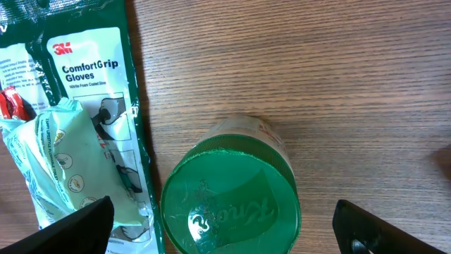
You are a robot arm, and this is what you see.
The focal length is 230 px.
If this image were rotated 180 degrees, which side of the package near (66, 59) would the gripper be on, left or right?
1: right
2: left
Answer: 2
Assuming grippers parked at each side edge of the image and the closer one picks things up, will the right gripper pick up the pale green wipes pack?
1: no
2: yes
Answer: 1
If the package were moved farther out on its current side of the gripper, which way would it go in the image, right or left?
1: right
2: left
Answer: 2
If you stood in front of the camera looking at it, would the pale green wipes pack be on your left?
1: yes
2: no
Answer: 2
